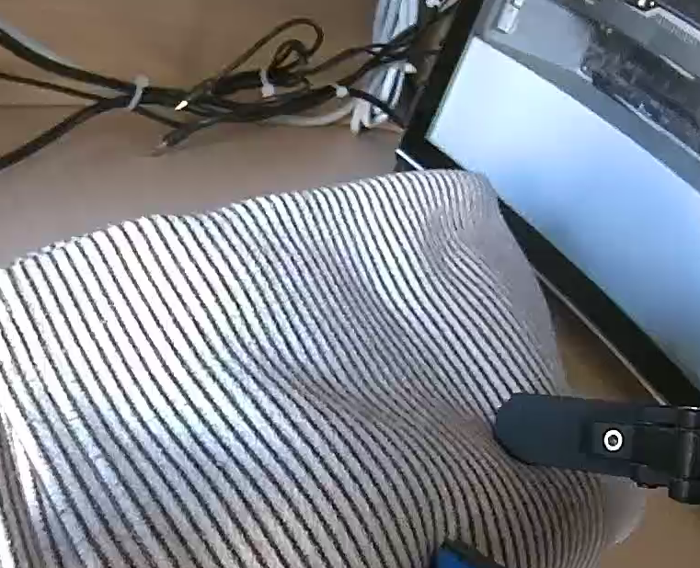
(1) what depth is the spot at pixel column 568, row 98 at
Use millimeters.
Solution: about 384 mm
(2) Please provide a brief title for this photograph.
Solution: Gripper at a Striped Item
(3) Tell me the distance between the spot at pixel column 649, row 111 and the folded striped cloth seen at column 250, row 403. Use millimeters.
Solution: about 300 mm
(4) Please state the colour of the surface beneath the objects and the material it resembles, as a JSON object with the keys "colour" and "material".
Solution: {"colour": "light brown", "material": "wood"}
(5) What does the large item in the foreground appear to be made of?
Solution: It appears to be made of woven or knitted fabric.
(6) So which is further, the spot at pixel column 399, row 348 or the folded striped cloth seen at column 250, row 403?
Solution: the spot at pixel column 399, row 348
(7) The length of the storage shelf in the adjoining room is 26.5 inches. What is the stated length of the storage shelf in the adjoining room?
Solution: The stated length of the storage shelf is 26.5 inches.
